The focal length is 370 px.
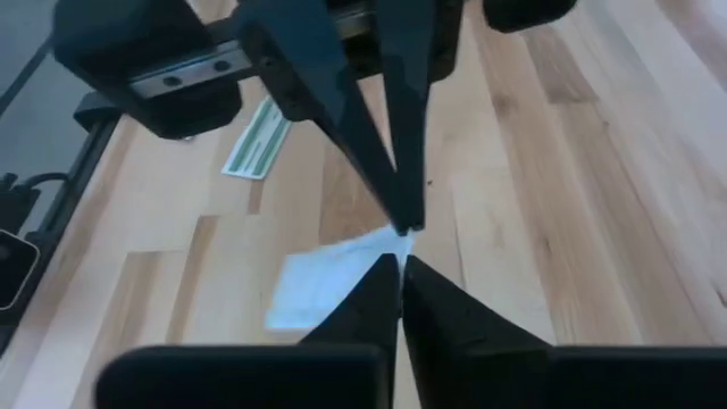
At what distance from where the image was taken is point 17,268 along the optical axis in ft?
0.736

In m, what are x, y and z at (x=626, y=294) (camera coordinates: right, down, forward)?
(0.146, 0.051, 0.207)

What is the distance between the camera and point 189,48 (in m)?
0.133

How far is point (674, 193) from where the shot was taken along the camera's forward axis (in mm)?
240

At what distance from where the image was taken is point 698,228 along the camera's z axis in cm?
22.5

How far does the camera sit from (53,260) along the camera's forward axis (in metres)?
0.250

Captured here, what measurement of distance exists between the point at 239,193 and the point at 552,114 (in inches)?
9.68

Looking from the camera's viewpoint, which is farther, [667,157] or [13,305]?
[667,157]

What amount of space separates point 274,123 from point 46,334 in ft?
0.671

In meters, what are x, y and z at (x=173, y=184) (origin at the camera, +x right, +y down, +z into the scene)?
(-0.147, -0.015, 0.278)

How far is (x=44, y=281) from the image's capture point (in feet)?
0.794

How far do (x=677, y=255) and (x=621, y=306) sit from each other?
5.2 centimetres

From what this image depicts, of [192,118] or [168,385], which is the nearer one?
[168,385]

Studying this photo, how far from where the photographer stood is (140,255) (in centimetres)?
24.7

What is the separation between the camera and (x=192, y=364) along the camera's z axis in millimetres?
35

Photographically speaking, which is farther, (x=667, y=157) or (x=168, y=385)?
(x=667, y=157)

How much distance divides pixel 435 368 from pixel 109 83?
144 mm

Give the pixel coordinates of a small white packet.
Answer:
(324, 282)
